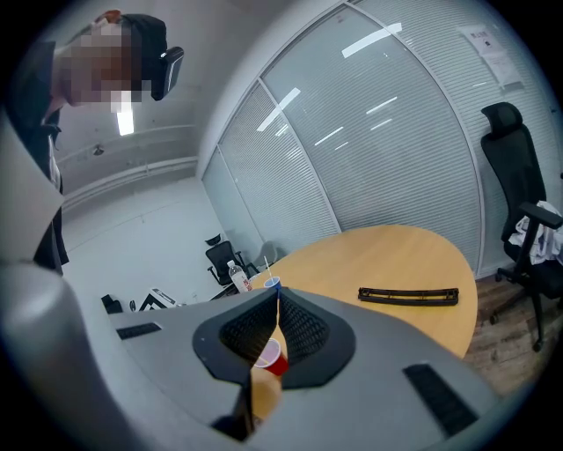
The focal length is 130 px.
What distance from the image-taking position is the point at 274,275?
770 mm

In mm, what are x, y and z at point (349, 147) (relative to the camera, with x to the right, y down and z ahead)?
(467, -521, 784)

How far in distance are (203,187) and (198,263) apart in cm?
163.0

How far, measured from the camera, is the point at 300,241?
4.619 feet

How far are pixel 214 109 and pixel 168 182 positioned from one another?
176.1 centimetres

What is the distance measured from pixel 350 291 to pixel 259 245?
5.498ft

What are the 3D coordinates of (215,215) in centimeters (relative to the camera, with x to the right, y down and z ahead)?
(-141.5, -17.2, 268.8)

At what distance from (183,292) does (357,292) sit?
9.538 ft

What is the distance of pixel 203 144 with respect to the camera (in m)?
1.98

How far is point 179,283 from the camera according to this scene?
2.03 meters

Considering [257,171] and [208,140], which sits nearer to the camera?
[257,171]

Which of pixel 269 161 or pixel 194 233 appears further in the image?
pixel 194 233

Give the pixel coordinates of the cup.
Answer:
(273,359)

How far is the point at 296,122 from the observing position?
934 millimetres

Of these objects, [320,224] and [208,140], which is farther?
[208,140]

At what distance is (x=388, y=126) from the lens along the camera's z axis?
57.4 cm

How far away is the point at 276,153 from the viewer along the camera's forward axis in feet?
3.87

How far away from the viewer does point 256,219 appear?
1769 mm
